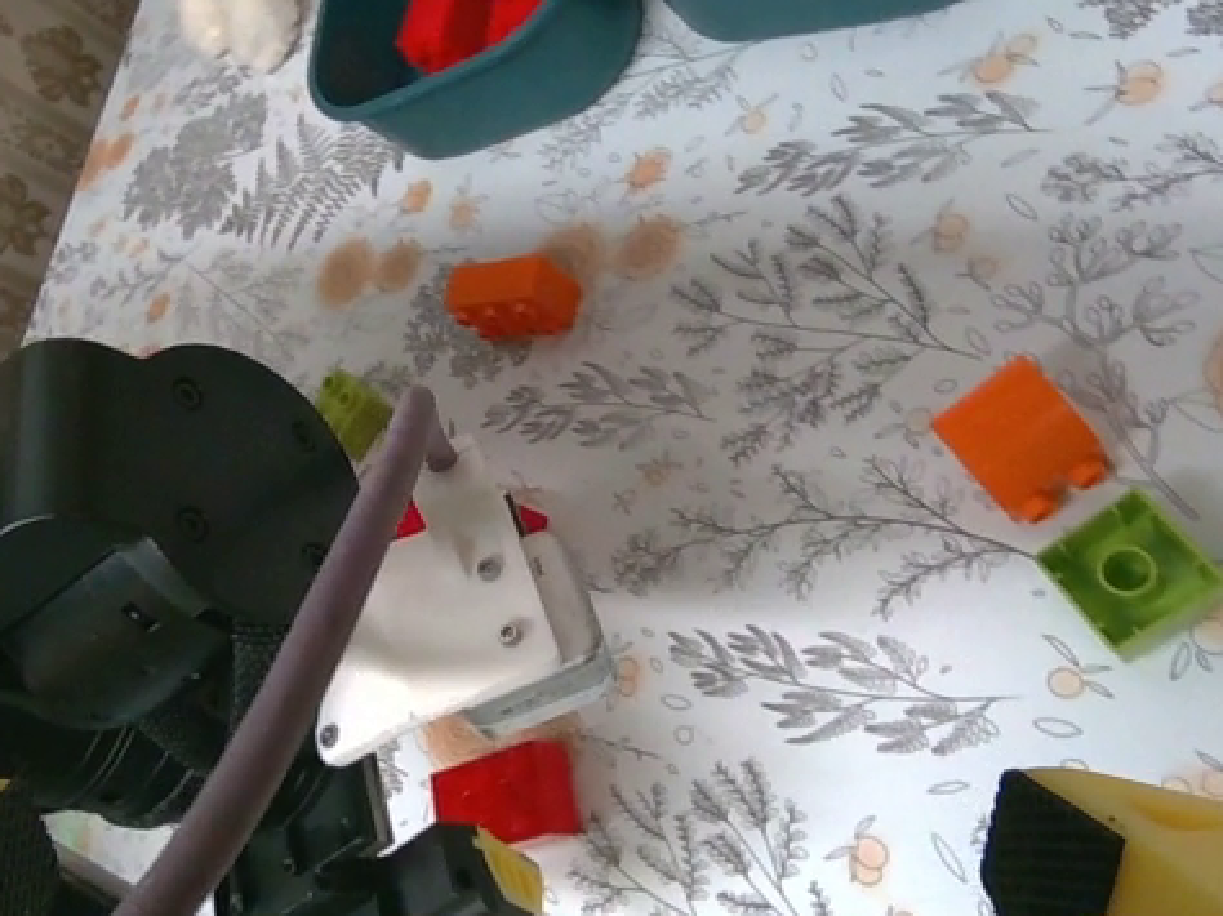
(1) Width across the small orange plastic brick at (1012, 432), please.
A: 10.1 cm B: 1.7 cm C: 5.6 cm D: 3.1 cm
Solution: D
(2) Not the length, the width: how wide is the green brick at (1139, 581)?
A: 3.1 cm B: 5.8 cm
Solution: A
(3) Checking: how far is the small orange plastic brick at (1012, 432) from my camera right now?
A: 11.0 cm B: 27.9 cm C: 17.6 cm
Solution: B
